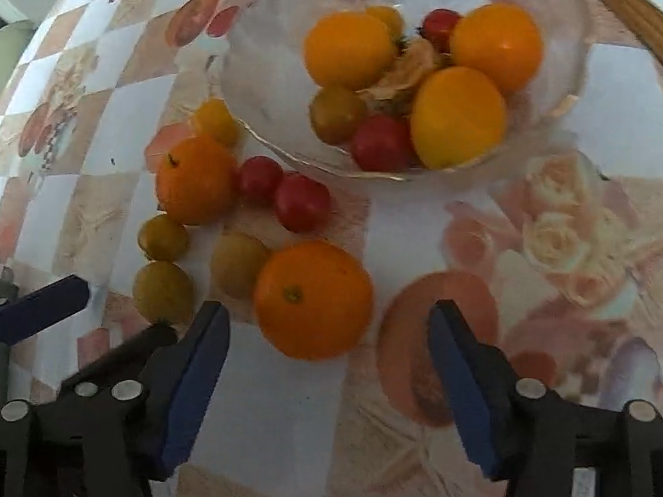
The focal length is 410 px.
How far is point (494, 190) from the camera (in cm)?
13.8
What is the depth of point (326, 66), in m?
0.149
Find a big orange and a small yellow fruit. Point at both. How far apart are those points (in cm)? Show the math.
Big orange: pixel (198, 170), depth ≈ 15.3 cm
Small yellow fruit: pixel (162, 239), depth ≈ 16.2 cm
Offset across the image ≈ 3.4 cm
Depth offset = 16.2 - 15.3 = 0.9 cm
Total distance = sqrt(offset across the image^2 + depth offset^2) = sqrt(3.4^2 + 0.9^2) = 3.5 cm
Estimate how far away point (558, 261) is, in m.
0.121
